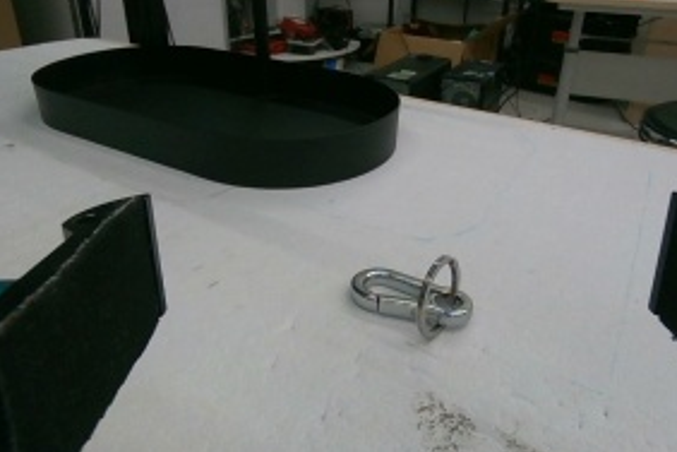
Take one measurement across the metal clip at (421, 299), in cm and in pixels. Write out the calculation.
Physical span ≈ 3.8 cm
Opposite edges: (366, 310), (463, 292)
Span in the image = √((463 - 366)² + (310 - 292)²) = 99 px
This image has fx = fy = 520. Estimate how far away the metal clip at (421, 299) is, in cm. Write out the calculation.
Depth = focal length × physical span / span in the image = 520 × 3.8 / 99 = 20.0 cm
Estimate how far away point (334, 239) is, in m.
0.247
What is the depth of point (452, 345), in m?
0.185
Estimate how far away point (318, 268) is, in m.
0.225
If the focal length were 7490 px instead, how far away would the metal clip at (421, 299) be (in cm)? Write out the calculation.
Depth = focal length × physical span / span in the image = 7490 × 3.8 / 99 = 287.5 cm
